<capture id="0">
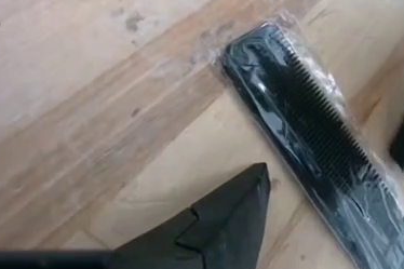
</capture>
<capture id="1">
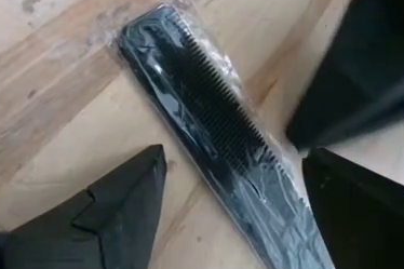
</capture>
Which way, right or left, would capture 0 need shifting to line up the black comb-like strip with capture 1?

Left.

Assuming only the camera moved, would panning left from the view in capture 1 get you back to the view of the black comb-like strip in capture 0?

Yes.

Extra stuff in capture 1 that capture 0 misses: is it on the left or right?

Right.

